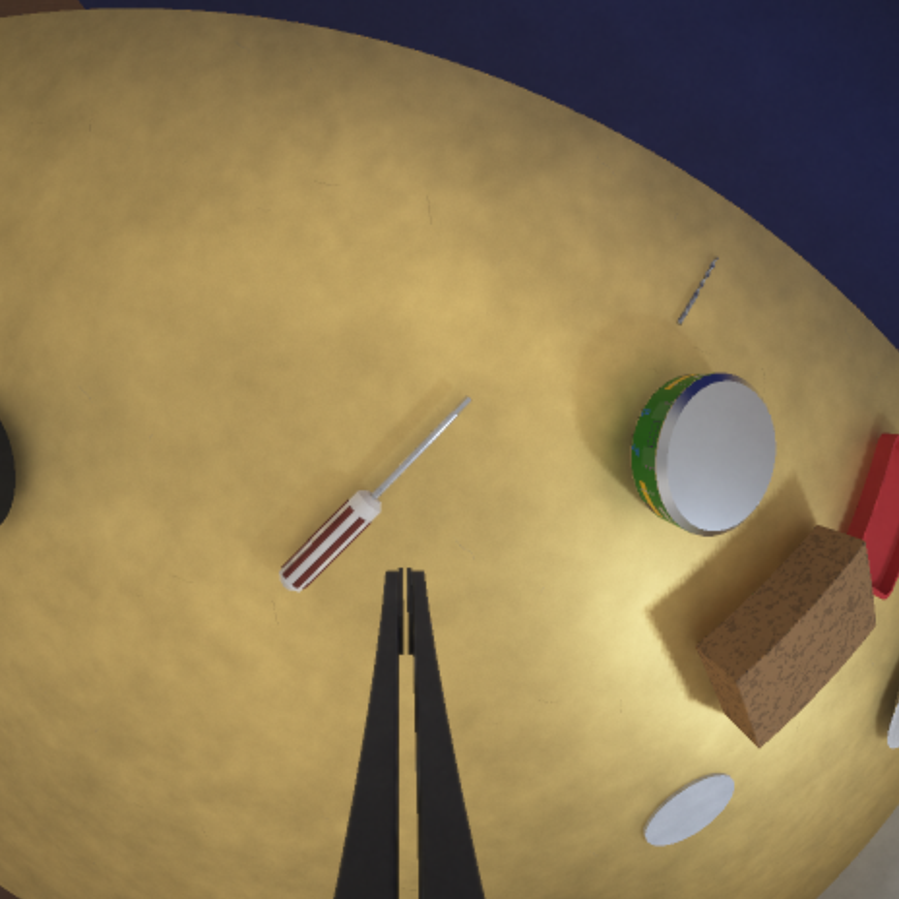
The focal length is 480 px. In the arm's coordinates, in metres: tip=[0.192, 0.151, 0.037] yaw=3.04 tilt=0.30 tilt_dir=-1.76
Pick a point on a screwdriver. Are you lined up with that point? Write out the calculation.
Screwdriver: pixel (349, 520)
Going straight down, the gripper lands at: (397, 491)
Offset right in the picture ~ -0.023 m
Offset up in the picture ~ -0.010 m
Picture right, in the arm's axes = (cos(yaw), sin(yaw)) = (cos(3.04), sin(3.04)) = (-0.995, 0.101)
Picture up, in the arm's axes = (-sin(yaw), cos(yaw)) = (-0.101, -0.995)
Move = offset right * picture right + offset up * picture up = -0.023 * (-0.995, 0.101) + (-0.010) * (-0.101, -0.995) = (0.024, 0.008) m
Goal = tip + move = (0.192, 0.151) + (0.024, 0.008) = (0.216, 0.159) m
Length of the move = sqrt(0.024**2 + 0.008**2) = 0.025 m
Lined up (within 0.02 m)? 0.025 >= 0.02, so no
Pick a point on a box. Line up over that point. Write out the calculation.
Box: pixel (791, 634)
Going straight down, the gripper lands at: (397, 491)
Offset right in the picture ~ 0.231 m
Offset up in the picture ~ -0.093 m
Picture right, in the arm's axes = (cos(yaw), sin(yaw)) = (cos(3.04), sin(3.04)) = (-0.995, 0.101)
Picture up, in the arm's axes = (-sin(yaw), cos(yaw)) = (-0.101, -0.995)
Move = offset right * picture right + offset up * picture up = 0.231 * (-0.995, 0.101) + (-0.093) * (-0.101, -0.995) = (-0.220, 0.116) m
Goal = tip + move = (0.192, 0.151) + (-0.220, 0.116) = (-0.028, 0.267) m
Length of the move = sqrt((-0.220)**2 + 0.116**2) = 0.249 m
Lined up before moving (within 0.02 m)? 0.249 >= 0.02, so no
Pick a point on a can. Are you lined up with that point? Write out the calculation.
Can: pixel (704, 452)
Going straight down, the gripper lands at: (397, 491)
Offset right in the picture ~ 0.151 m
Offset up in the picture ~ 0.018 m
Picture right, in the arm's axes = (cos(yaw), sin(yaw)) = (cos(3.04), sin(3.04)) = (-0.995, 0.101)
Picture up, in the arm's axes = (-sin(yaw), cos(yaw)) = (-0.101, -0.995)
Move = offset right * picture right + offset up * picture up = 0.151 * (-0.995, 0.101) + 0.018 * (-0.101, -0.995) = (-0.152, -0.003) m
Goal = tip + move = (0.192, 0.151) + (-0.152, -0.003) = (0.040, 0.148) m
Length of the move = sqrt((-0.152)**2 + (-0.003)**2) = 0.152 m
Lined up (within 0.02 m)? 0.152 >= 0.02, so no
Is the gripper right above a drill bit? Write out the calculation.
Drill bit: pixel (696, 293)
Going straight down, the gripper lands at: (397, 491)
Offset right in the picture ~ 0.171 m
Offset up in the picture ~ 0.104 m
Picture right, in the arm's axes = (cos(yaw), sin(yaw)) = (cos(3.04), sin(3.04)) = (-0.995, 0.101)
Picture up, in the arm's axes = (-sin(yaw), cos(yaw)) = (-0.101, -0.995)
Move = offset right * picture right + offset up * picture up = 0.171 * (-0.995, 0.101) + 0.104 * (-0.101, -0.995) = (-0.181, -0.086) m
Goal = tip + move = (0.192, 0.151) + (-0.181, -0.086) = (0.011, 0.065) m
Length of the move = sqrt((-0.181)**2 + (-0.086)**2) = 0.200 m
Lined up (within 0.02 m)? 0.200 >= 0.02, so no
